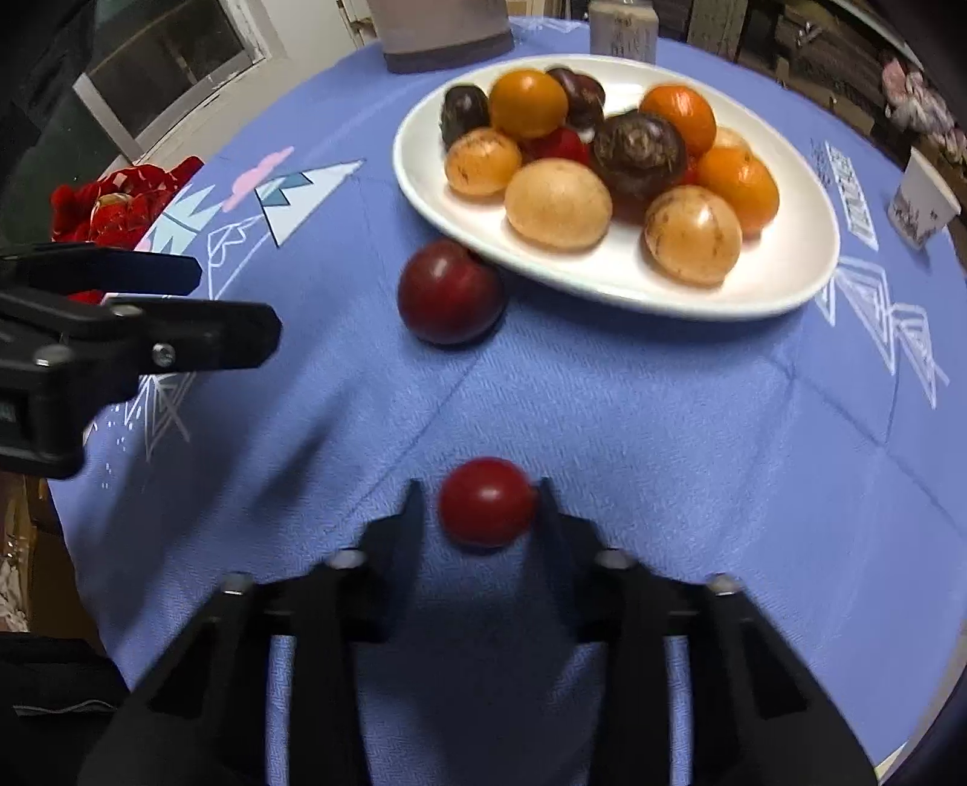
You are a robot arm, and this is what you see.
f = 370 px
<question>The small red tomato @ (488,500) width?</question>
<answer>about 30 mm</answer>
